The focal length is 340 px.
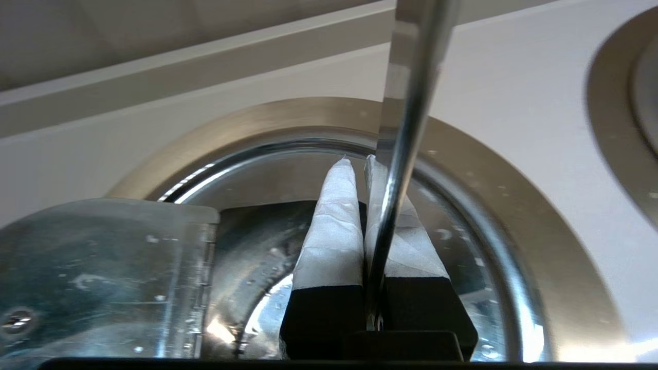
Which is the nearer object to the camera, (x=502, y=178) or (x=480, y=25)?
(x=502, y=178)

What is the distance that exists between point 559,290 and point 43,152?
366 millimetres

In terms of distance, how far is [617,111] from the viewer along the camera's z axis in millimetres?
216

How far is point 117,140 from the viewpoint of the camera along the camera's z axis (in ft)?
0.865

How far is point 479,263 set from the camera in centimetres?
17.3

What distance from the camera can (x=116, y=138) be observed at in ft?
0.867

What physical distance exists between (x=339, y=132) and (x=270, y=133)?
1.90 inches

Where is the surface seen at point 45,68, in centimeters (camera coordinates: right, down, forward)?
(-22.7, -9.7, 26.6)

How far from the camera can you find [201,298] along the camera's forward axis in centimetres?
17.3

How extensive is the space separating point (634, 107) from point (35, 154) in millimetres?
437

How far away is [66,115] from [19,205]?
0.079 metres

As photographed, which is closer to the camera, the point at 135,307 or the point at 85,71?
the point at 135,307

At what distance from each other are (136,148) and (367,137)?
0.581 feet

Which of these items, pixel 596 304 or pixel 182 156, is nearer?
pixel 596 304

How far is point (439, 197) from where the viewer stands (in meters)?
0.196

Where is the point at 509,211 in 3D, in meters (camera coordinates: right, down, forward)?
(0.101, 0.012, 0.186)

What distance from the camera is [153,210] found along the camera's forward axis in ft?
0.632

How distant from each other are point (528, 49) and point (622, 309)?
0.644 ft

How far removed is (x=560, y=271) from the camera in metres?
0.166

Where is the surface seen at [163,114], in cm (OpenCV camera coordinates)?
(-13.5, -6.1, 27.1)

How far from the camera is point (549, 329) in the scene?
15.2cm
